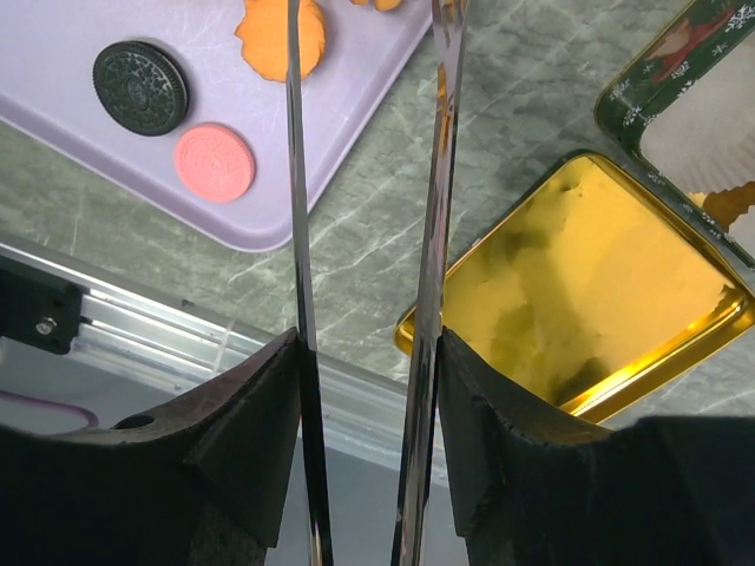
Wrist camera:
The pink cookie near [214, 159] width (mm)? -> 44 mm.
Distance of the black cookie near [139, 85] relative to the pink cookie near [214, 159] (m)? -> 0.050 m.
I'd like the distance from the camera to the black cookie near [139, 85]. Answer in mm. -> 233 mm.
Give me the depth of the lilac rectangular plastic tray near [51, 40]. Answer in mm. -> 236 mm.
